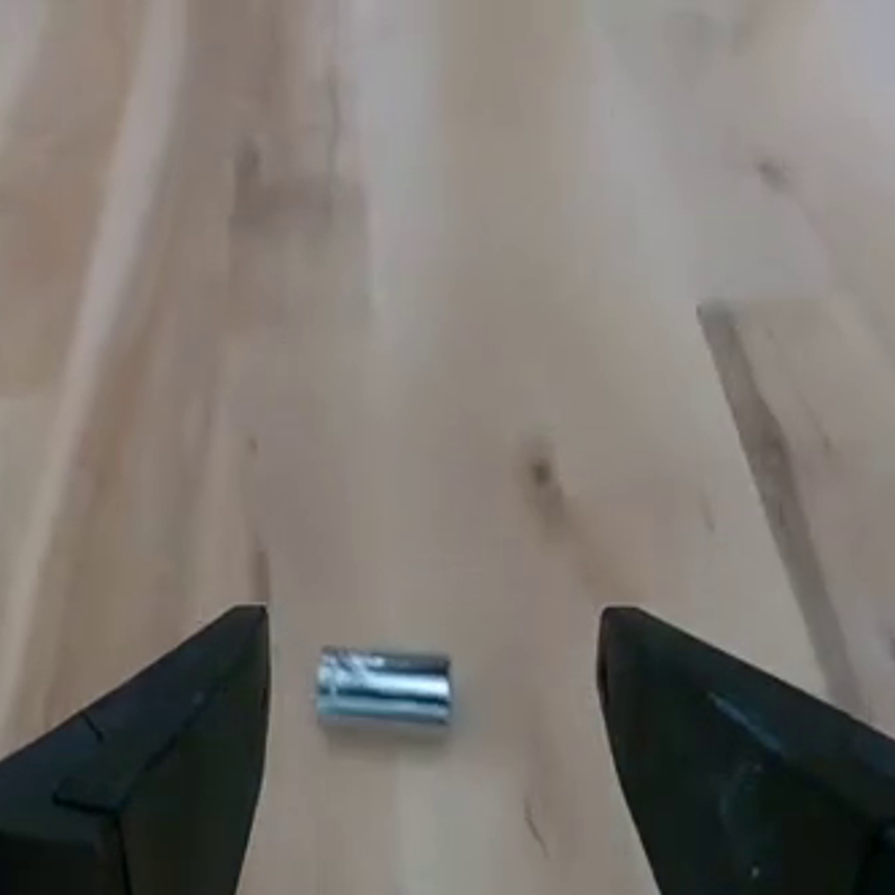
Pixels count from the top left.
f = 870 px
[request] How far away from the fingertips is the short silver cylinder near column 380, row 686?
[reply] 6.6 cm.
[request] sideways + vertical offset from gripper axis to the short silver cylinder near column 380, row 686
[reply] Left: 0.6 cm, then down: 4.1 cm.
